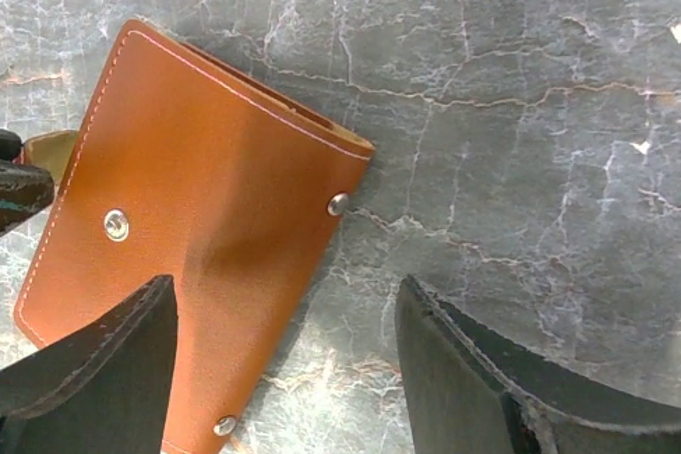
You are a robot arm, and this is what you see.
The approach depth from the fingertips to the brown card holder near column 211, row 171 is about 0.026 metres.
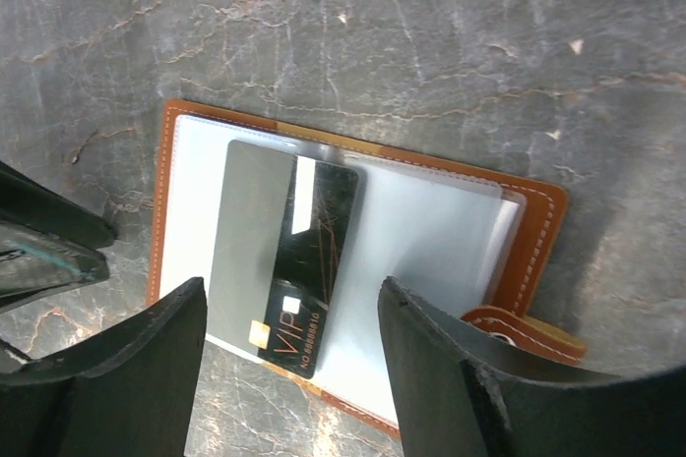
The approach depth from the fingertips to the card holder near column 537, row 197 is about 0.008 metres.
